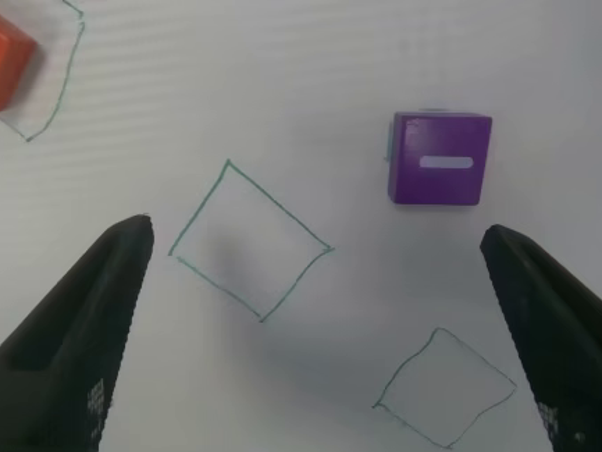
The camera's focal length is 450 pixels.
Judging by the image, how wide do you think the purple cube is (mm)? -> 31 mm
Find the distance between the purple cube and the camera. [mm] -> 147 mm
